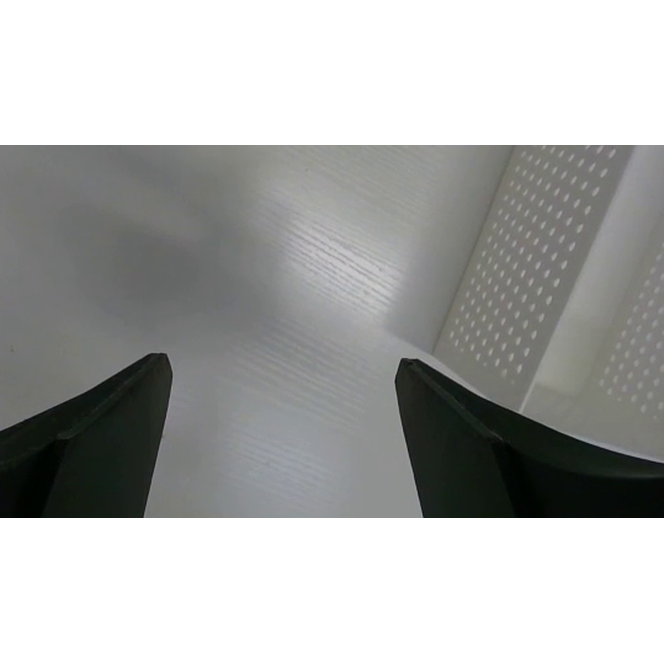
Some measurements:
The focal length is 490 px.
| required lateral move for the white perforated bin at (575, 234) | right |
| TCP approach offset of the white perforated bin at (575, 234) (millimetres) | 91 |
